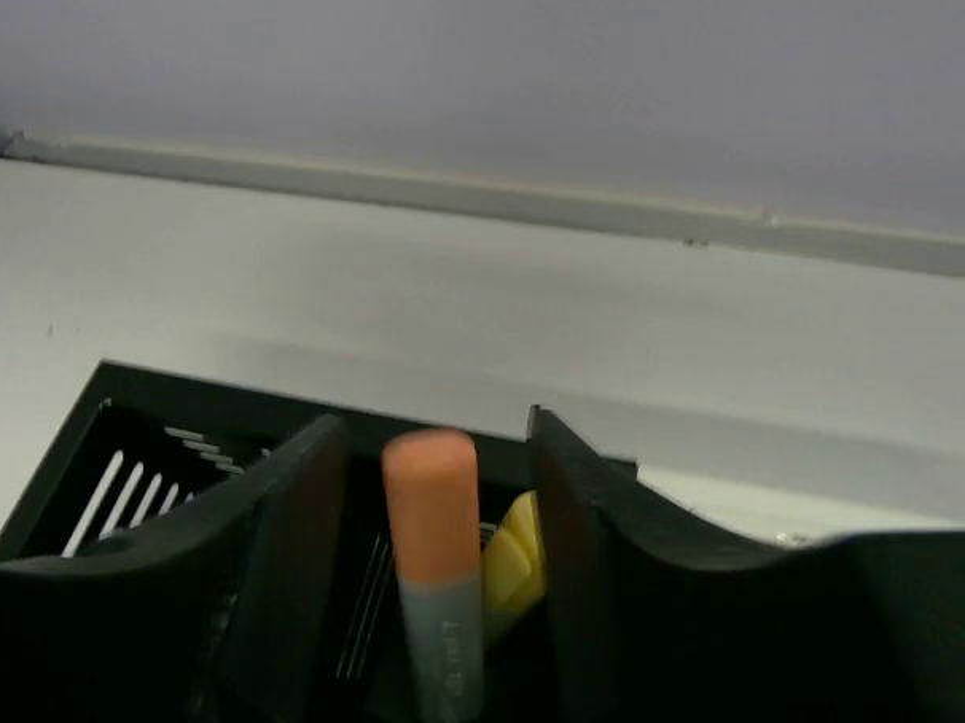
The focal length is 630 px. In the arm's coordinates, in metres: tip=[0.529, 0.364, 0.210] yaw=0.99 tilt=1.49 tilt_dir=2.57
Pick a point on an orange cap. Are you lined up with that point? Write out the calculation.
Orange cap: at (429, 467)
Spot straight below the gripper: (469, 516)
Gap right in the picture ≈ -0.001 m
Gap up in the picture ≈ -0.013 m, ignoring height (the point only appears above the landing spot because of the viewpoint)
Picture right, in the arm's axes = (cos(yaw), sin(yaw)) = (cos(0.99), sin(0.99)) = (0.549, 0.836)
Picture up, in the arm's axes = (-sin(yaw), cos(yaw)) = (-0.836, 0.549)
Move = gap right × picture right + gap up × picture up = -0.001 × (0.549, 0.836) + (-0.013) × (-0.836, 0.549) = (0.010, -0.008) m
New position = tip + move = (0.529, 0.364) + (0.010, -0.008) = (0.539, 0.356) m
Distance to move = √(0.010² + (-0.008)²) = 0.013 m
Lined up (within 0.02 m)? 0.013 < 0.02, so yes
